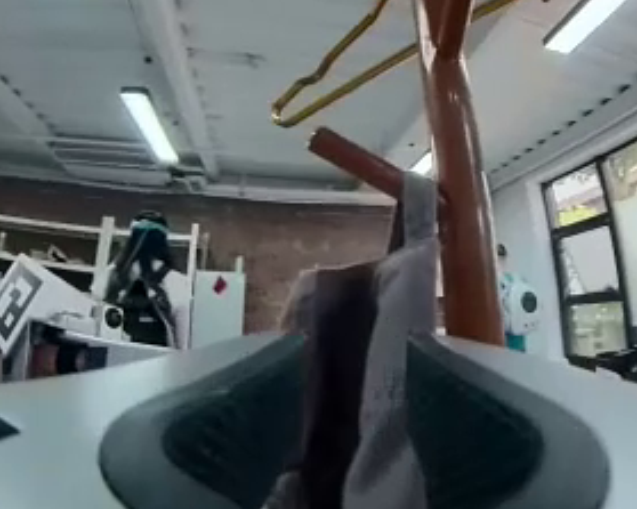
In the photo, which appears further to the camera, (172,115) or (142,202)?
(142,202)

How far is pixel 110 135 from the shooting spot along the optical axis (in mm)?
3559

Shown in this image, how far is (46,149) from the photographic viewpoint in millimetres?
3607

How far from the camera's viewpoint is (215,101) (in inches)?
111.33

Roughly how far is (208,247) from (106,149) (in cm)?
168.9

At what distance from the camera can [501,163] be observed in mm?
4019

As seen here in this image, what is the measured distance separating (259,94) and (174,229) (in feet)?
7.532

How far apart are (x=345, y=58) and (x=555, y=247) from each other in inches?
135.48

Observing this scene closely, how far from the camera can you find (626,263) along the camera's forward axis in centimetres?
281.8

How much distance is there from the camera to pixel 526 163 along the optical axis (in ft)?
12.189

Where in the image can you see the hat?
[359,457]

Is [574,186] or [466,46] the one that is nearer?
[466,46]

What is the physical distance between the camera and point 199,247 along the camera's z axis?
4.262 m

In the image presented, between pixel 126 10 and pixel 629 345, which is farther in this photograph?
pixel 629 345

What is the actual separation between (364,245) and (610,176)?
10.161ft

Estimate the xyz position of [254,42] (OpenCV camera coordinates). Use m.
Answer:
(-0.474, -1.422, 2.056)

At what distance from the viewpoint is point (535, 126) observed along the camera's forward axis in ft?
9.943

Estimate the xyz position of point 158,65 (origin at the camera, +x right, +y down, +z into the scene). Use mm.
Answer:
(-1300, -1413, 2331)
